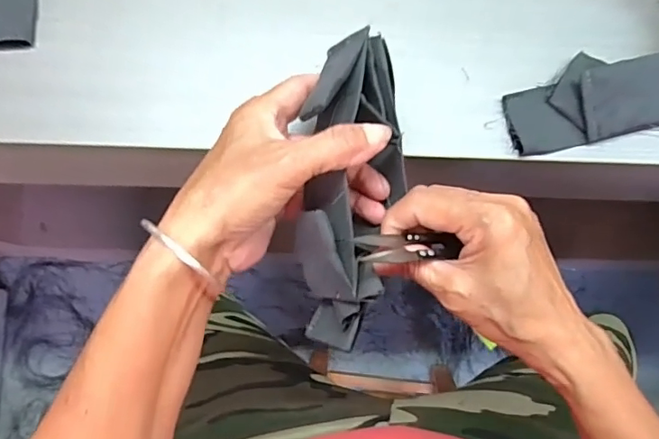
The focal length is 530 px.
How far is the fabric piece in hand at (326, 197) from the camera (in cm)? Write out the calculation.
Edges: (354, 32), (348, 349)
True size ≈ 17.9 cm
Size in the image = sqrt((354 - 348)^2 + (349 - 32)^2) = 317 px
Depth = focal length * true size / size in the image = 530 * 17.9 / 317 = 29.9 cm
